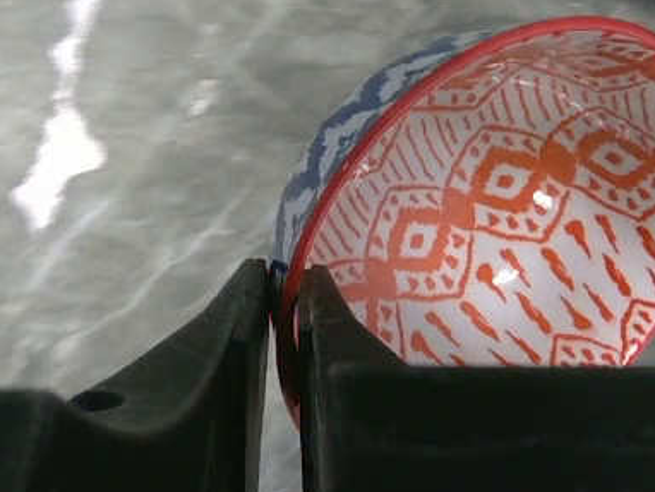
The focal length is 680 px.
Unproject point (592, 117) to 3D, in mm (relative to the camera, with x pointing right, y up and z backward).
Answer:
(68, 33, -172)

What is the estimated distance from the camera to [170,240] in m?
0.20

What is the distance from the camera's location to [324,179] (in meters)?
0.12

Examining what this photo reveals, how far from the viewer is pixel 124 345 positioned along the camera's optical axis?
0.725 feet

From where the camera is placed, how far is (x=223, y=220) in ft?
0.67

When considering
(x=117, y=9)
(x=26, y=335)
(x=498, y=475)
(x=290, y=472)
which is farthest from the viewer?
(x=290, y=472)

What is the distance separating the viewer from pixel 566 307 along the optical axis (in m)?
0.19

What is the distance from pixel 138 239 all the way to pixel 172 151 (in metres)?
0.03

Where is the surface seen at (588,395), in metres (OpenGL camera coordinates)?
(0.013, -0.007, -0.035)

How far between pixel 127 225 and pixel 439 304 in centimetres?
9.3

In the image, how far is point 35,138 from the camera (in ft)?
0.59

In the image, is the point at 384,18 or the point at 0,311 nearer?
the point at 384,18

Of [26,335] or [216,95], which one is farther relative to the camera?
[26,335]

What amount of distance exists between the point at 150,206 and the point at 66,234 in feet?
0.09

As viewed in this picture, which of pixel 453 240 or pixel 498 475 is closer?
pixel 498 475

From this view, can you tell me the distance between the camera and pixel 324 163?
0.13 metres

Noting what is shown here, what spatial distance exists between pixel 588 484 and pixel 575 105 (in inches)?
6.05

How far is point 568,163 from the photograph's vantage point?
0.589 ft

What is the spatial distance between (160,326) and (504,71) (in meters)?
0.13

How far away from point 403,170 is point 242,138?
0.168 feet

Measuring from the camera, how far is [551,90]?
16.6 centimetres

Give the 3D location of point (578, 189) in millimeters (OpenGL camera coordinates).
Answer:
(68, 15, -182)

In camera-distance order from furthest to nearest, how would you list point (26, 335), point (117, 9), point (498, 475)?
point (26, 335), point (117, 9), point (498, 475)
